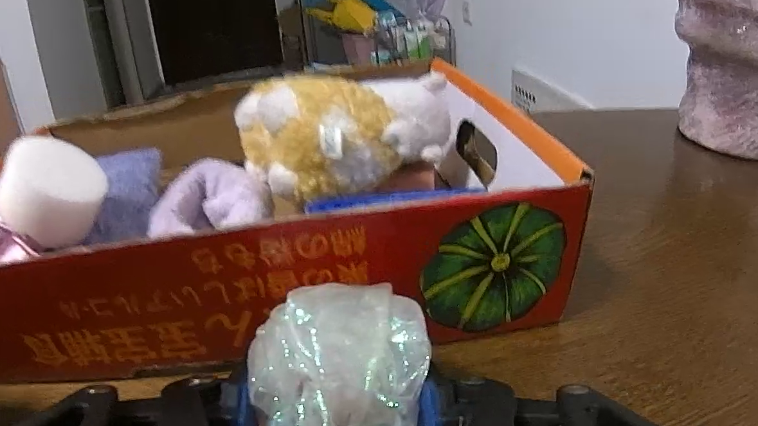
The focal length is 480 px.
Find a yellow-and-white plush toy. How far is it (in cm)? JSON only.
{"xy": [316, 137], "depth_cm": 17.2}
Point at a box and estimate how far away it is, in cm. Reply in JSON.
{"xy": [184, 302], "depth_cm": 16.7}
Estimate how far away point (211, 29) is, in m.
4.077
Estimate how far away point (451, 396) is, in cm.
10.0
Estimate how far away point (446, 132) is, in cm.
25.6
